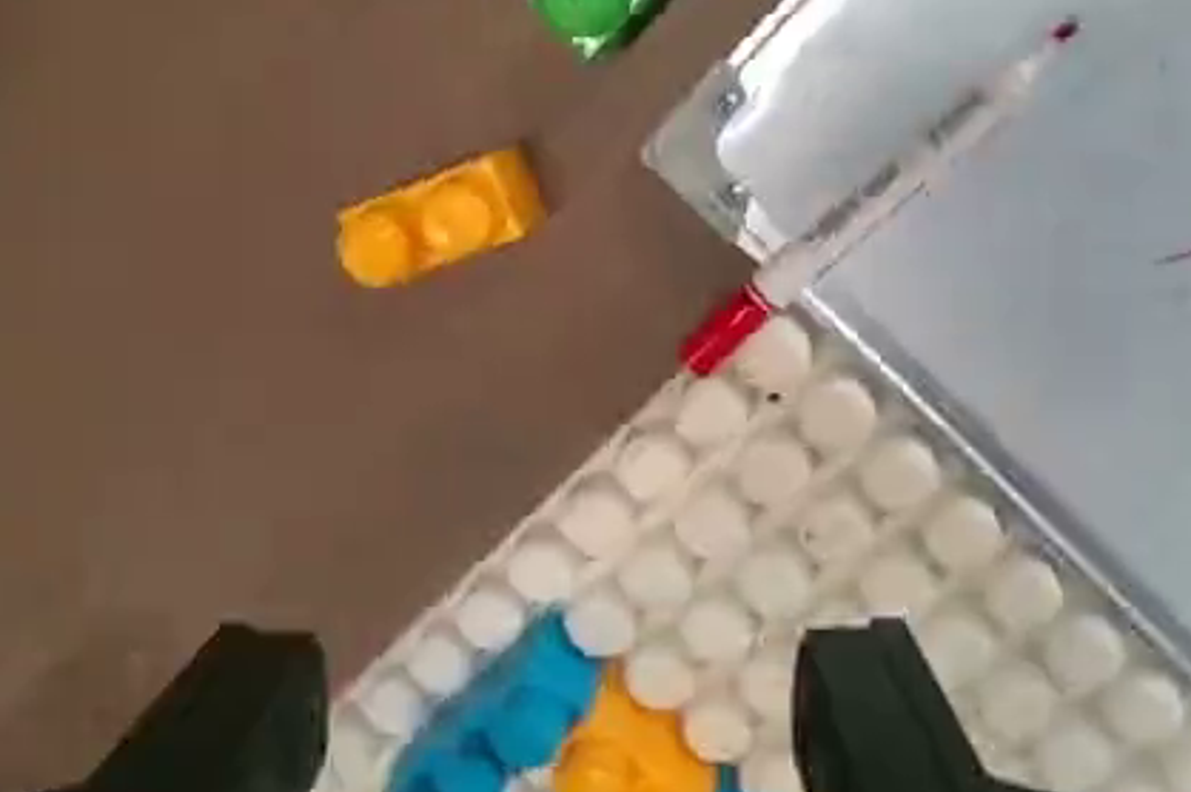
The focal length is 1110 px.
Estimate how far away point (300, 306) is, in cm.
45.2
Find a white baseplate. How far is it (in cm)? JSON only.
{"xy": [773, 499], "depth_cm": 39.7}
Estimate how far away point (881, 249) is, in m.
0.377
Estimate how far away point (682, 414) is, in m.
0.394
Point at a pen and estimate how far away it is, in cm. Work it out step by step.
Location: (804, 260)
Endpoints: (684, 362), (1076, 31)
Span in pixels = √((1076 − 684)² + (362 − 31)²) = 513 px
True span ≈ 16.7 cm
Distance from the camera = focal length × true span / span in pixels = 1110 × 16.7 / 513 = 36.1 cm
